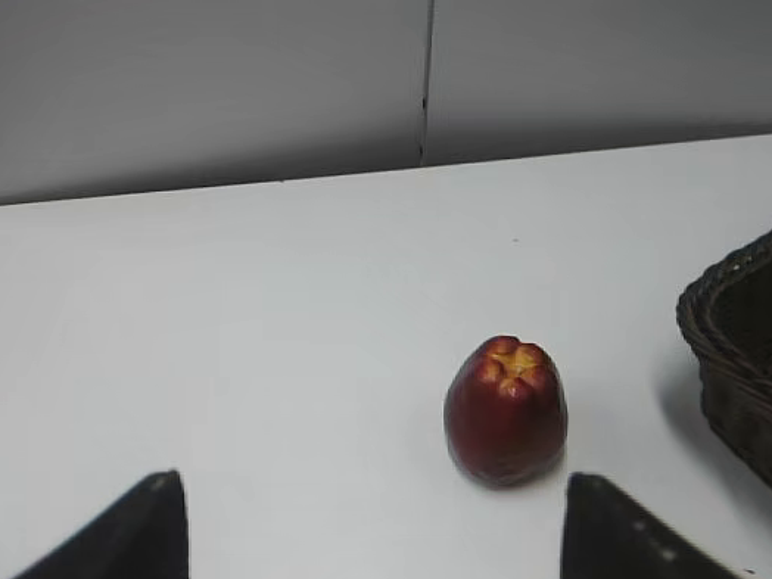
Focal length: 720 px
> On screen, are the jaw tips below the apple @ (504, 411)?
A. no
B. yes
B
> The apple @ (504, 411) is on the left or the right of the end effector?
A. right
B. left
A
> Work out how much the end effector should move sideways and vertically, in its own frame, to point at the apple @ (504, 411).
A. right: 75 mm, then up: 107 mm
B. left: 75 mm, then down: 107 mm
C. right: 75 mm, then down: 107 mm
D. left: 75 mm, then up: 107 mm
C
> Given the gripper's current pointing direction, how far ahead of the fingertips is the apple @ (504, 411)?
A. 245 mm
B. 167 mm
A
